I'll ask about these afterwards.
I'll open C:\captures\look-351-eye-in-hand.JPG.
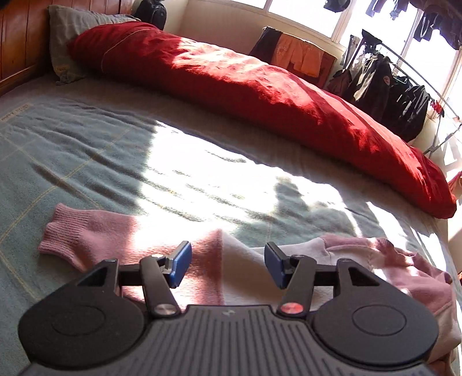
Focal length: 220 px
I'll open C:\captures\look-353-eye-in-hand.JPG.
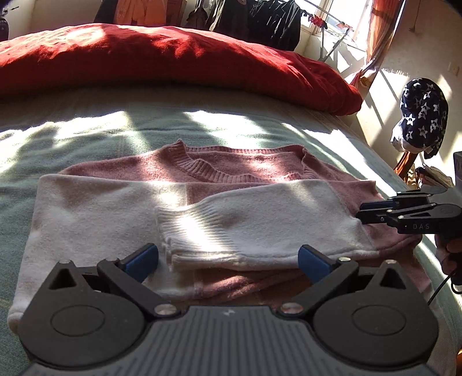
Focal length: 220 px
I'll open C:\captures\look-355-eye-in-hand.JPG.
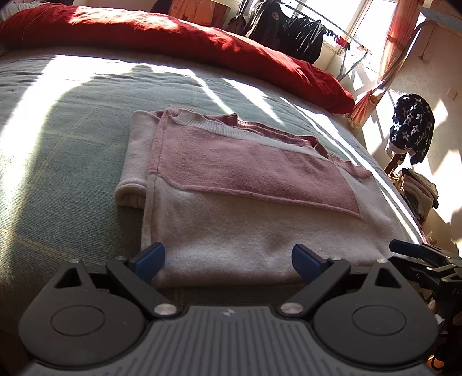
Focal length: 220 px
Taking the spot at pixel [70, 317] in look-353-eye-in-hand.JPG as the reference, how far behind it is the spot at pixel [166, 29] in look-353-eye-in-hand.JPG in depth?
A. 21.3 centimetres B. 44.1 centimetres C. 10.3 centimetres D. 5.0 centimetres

B.

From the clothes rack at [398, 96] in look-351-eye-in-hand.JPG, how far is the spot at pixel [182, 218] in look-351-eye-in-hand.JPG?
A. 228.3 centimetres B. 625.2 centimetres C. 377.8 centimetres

A.

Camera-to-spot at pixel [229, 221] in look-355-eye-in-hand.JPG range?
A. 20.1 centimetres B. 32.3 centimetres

A.

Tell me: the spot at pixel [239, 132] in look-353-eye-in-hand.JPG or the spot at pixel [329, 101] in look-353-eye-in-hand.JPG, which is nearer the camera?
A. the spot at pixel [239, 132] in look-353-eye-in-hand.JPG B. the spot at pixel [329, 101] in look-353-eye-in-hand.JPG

A.

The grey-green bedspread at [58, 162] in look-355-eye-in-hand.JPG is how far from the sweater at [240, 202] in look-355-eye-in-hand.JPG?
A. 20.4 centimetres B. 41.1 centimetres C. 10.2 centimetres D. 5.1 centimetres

A.

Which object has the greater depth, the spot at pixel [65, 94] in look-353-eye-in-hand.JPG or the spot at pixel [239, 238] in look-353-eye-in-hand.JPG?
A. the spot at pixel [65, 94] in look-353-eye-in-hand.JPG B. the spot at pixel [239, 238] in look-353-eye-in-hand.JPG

A.

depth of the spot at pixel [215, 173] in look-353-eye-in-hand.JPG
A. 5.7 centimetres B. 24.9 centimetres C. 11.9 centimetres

B.

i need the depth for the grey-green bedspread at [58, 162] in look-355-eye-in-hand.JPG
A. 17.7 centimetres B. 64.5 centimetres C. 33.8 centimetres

A.

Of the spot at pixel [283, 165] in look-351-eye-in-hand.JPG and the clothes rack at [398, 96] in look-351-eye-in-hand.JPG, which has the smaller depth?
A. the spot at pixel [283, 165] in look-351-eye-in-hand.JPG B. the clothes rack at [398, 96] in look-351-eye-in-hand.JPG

A.

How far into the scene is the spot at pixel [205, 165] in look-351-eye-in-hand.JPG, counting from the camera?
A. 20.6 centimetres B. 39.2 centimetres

B.

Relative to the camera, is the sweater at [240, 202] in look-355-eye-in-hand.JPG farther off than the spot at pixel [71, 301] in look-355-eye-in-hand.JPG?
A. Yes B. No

A.

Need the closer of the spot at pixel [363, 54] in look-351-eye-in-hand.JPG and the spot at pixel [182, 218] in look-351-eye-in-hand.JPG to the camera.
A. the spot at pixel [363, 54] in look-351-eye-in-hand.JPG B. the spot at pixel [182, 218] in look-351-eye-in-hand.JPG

B.

